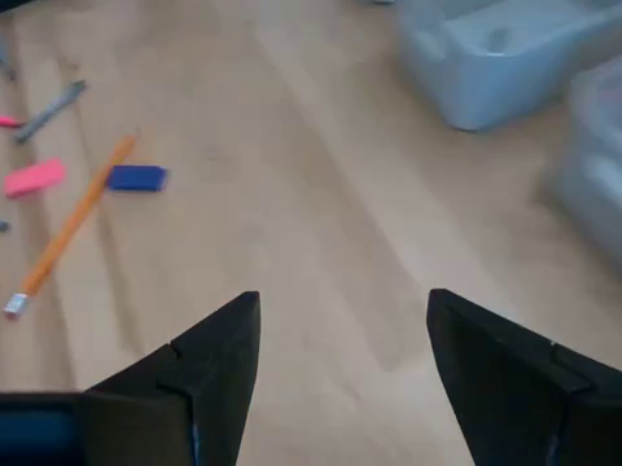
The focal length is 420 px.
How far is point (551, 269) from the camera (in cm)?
27.5
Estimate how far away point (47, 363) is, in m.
0.29
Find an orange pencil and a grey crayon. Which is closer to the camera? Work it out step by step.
Orange pencil: at (13, 308), depth ≈ 30.5 cm
Grey crayon: at (65, 99), depth ≈ 40.8 cm
Compare the depths: 30.5 < 40.8
Closer: orange pencil
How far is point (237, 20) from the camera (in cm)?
43.6
